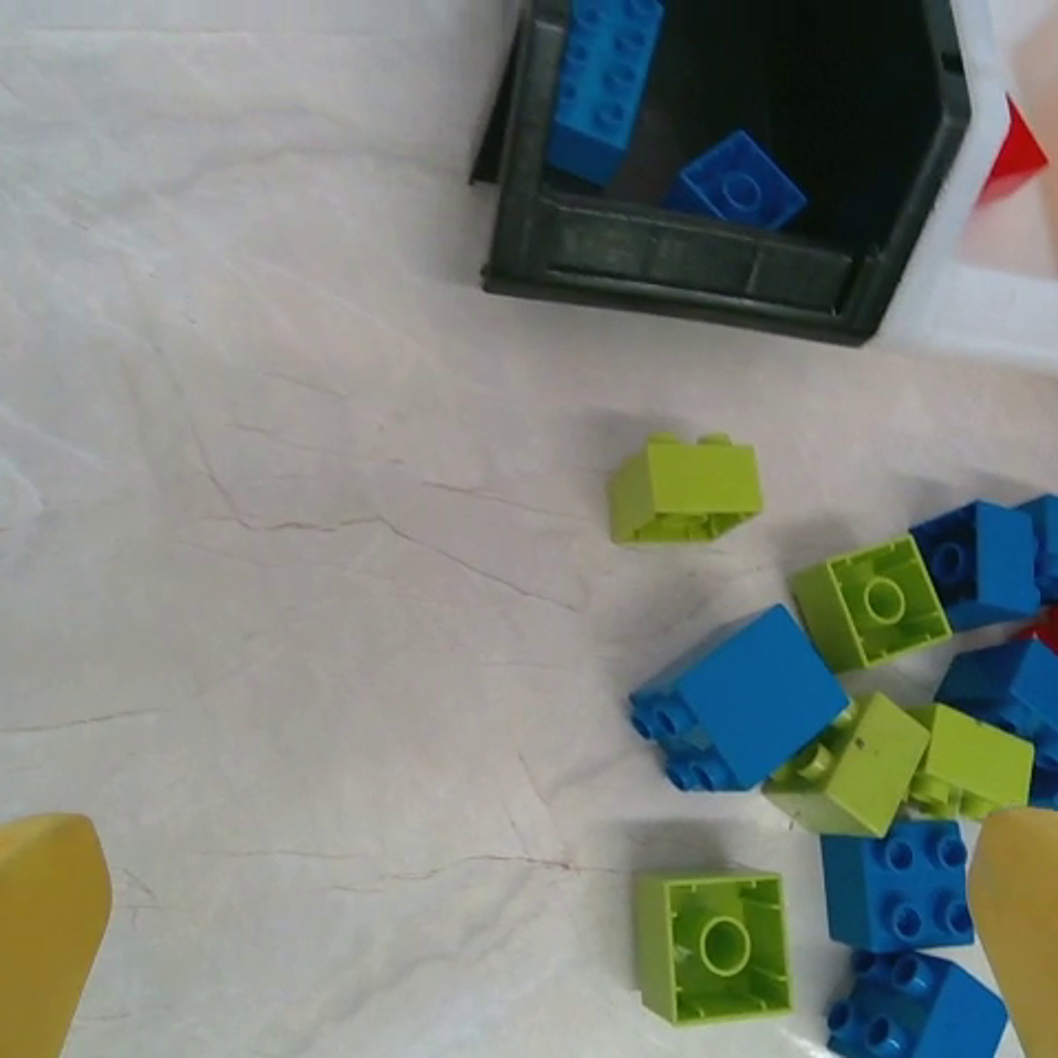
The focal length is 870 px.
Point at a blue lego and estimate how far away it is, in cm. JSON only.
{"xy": [750, 695], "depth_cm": 21.5}
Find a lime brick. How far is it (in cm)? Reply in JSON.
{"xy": [847, 783], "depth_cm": 21.5}
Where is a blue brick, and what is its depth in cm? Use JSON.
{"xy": [898, 887], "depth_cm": 22.3}
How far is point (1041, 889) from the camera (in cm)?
8.1
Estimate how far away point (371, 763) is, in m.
0.216
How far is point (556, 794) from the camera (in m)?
0.226
